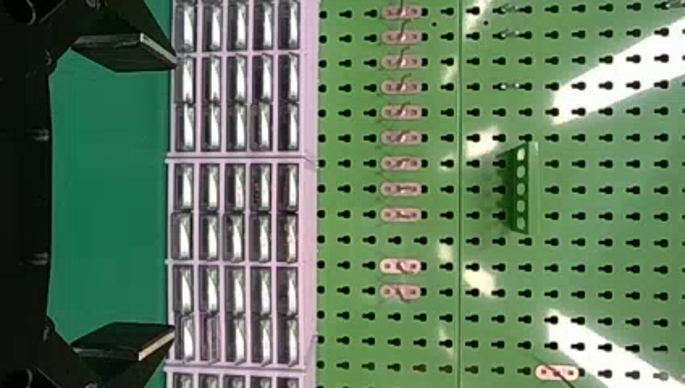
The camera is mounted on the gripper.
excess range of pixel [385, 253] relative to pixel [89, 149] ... 28.1 cm
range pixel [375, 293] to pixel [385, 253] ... 8.2 cm
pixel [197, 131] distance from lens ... 55.4 cm
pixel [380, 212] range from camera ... 68.5 cm
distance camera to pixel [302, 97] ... 54.6 cm
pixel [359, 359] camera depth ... 68.7 cm
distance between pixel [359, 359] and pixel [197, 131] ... 51.7 cm
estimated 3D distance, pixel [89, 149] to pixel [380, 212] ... 47.1 cm
